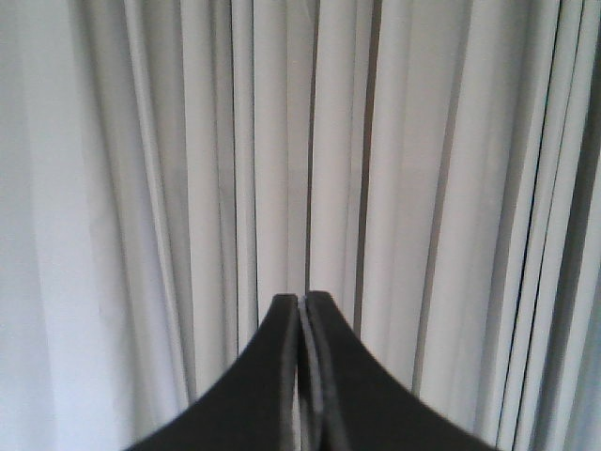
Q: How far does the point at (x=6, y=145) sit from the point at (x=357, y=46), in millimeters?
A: About 640 millimetres.
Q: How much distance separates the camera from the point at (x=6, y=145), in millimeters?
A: About 812 millimetres.
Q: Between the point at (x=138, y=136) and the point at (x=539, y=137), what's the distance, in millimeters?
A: About 752 millimetres.
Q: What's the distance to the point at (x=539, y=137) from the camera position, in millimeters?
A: About 878 millimetres.
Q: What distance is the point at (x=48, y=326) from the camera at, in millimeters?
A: About 875 millimetres.
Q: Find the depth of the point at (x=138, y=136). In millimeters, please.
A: About 875 millimetres.
